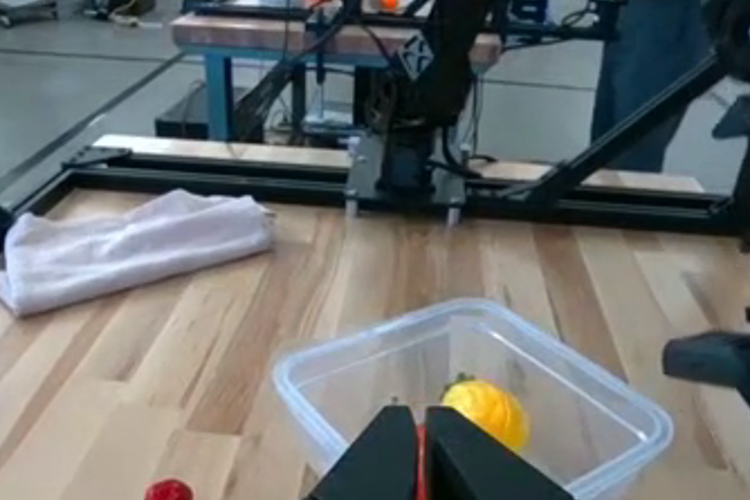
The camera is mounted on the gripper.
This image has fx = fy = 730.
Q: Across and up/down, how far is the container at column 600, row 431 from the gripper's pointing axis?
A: 12.9 cm right, 15.6 cm down.
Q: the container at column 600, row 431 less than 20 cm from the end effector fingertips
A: No.
